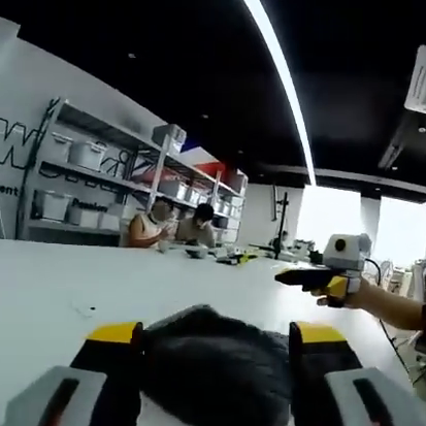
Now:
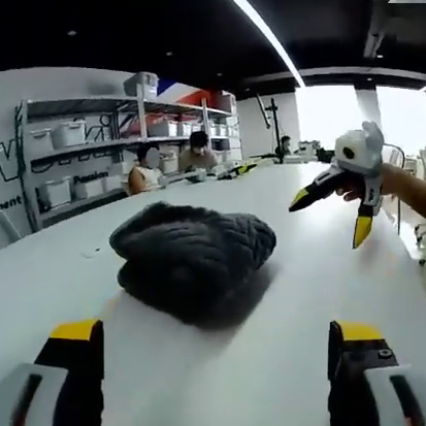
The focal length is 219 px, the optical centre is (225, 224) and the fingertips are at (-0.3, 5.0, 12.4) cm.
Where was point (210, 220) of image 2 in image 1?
[267, 347]
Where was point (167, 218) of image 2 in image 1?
[216, 330]
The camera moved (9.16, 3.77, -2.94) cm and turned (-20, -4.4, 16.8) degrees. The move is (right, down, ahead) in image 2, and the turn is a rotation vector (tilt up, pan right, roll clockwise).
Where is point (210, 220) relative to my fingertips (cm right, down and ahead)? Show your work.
Match in image 1: (267, 347)
Lens distortion: too large to triangulate
Depth by eye ~ 23.9 cm
Right of the camera = (x - centre x) * depth / focal length = (210 - 225) * 23.9 / 219 = -1.6 cm
Down from the camera = (y - centre y) * depth / focal length = (220 - 224) * 23.9 / 219 = -0.4 cm
Offset = (right, down, depth) - fingertips = (-1.6, -0.4, 23.9) - (-0.3, 5.0, 12.4) = (-1.3, -5.4, 11.5) cm
If I closed now, would that point be between the fingertips? no
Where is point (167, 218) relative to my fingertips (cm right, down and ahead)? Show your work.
Match in image 1: (216, 330)
Lens distortion: large, but it has little effect on this depth
Corrected for the turn = (216, 330) rotated by (20, 4.4, -16.8) degrees = (250, 243)
Parallax in x = 250 - 167 = 83 px
Pixels from centre = 250 - 225 = 25 px
Depth = (focal length * move right - pixels from centre * move ahead) / parallax = (219 * 9.16 - 25 * (-2.94)) / 83 = (2006.04 - (-73.5)) / 83 = 2079.54 / 83 = 25.1 cm
Right of the camera ~ -6.8 cm
Down from the camera ~ -0.7 cm
Offset = (right, down, depth) - fingertips = (-6.8, -0.7, 25.1) - (-0.3, 5.0, 12.4) = (-6.5, -5.7, 12.7) cm
If I closed now, would that point be between the fingertips? no
